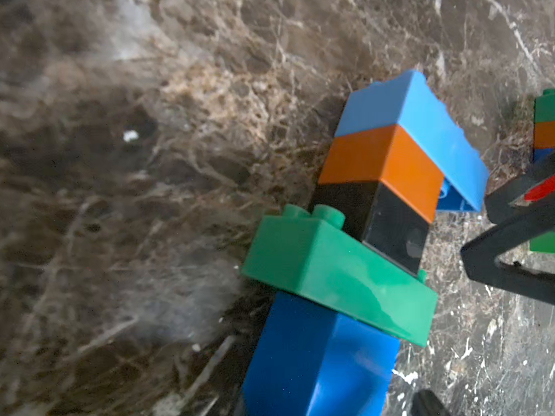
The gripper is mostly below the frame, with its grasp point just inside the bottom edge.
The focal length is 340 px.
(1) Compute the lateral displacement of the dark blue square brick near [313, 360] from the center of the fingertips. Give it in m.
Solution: 0.004 m to the left
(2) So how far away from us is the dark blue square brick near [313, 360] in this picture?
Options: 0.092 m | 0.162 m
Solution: 0.092 m
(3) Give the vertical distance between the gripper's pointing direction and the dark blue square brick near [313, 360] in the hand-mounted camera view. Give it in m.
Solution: 0.014 m up
